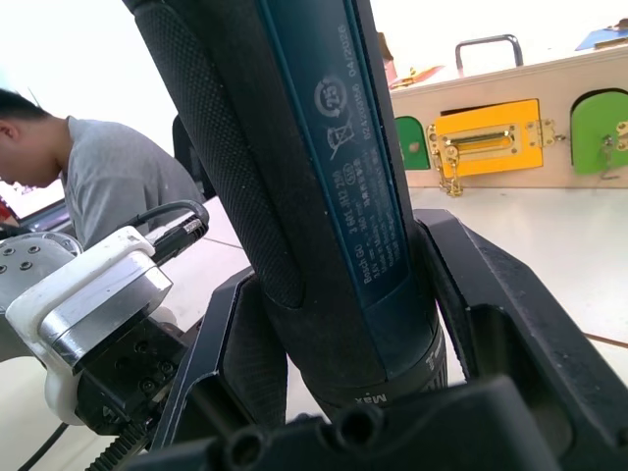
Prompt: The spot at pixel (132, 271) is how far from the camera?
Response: ~135 millimetres

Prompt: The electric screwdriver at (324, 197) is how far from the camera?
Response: ~59 millimetres

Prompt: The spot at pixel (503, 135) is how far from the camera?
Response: ~389 millimetres

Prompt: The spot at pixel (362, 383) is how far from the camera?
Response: ~77 millimetres

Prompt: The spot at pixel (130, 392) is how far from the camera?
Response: ~161 millimetres

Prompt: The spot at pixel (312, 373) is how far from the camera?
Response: ~80 millimetres

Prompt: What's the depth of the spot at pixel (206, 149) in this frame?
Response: ~61 millimetres

